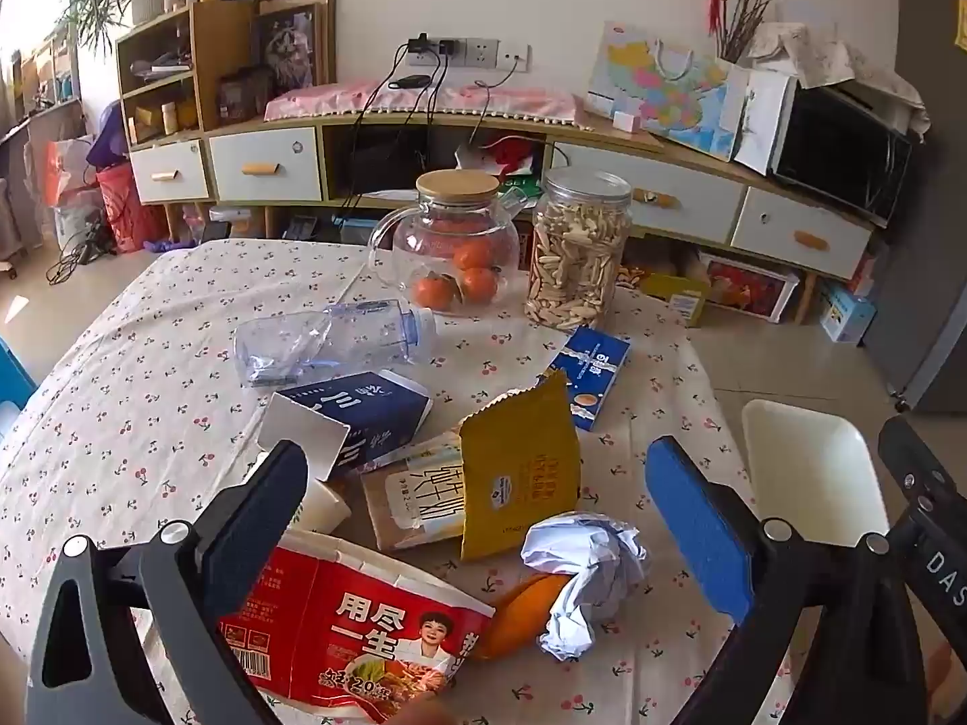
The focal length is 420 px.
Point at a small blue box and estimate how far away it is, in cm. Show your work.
Position in the image: (591, 358)
Endpoints: (552, 360), (610, 388)
Apparent size = sqrt((610 - 552)^2 + (388 - 360)^2) = 64 px
Physical size ≈ 5.7 cm
Distance = focal length * physical size / apparent size = 420 * 5.7 / 64 = 37.4 cm
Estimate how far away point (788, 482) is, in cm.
46.2
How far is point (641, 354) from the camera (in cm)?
40.1
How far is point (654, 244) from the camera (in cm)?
110.1
